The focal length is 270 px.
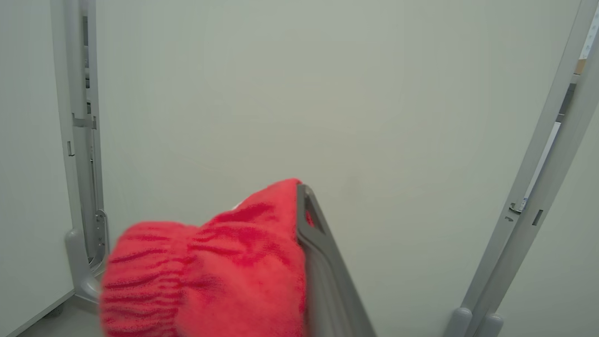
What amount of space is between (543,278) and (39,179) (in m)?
1.07

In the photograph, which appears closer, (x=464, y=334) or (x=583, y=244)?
(x=583, y=244)

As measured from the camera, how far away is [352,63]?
0.54 meters

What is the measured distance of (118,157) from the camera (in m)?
0.68

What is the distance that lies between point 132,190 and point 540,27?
94.5 cm

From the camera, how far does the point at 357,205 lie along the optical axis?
611 millimetres

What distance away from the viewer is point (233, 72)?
1.884ft

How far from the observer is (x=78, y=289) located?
64.3 cm

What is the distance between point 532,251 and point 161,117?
86.7cm

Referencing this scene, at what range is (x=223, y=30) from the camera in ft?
1.81

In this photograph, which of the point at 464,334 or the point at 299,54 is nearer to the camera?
the point at 299,54

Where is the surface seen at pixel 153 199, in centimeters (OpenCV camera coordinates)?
(-38.8, 8.2, 69.9)

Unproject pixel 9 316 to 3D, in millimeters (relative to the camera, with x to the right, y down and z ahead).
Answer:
(-599, 306, 497)

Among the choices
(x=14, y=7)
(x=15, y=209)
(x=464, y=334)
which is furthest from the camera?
(x=464, y=334)

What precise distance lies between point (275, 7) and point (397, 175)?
1.370 feet

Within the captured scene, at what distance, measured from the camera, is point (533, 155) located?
53.3cm

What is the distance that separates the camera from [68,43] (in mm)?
525

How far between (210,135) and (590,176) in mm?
772

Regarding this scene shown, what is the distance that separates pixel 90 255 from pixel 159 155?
385 mm

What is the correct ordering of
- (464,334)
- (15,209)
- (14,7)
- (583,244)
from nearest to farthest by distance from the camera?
(14,7) < (15,209) < (583,244) < (464,334)

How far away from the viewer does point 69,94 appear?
54.3 cm

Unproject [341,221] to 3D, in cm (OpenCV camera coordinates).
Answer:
(9.6, 12.1, 62.7)
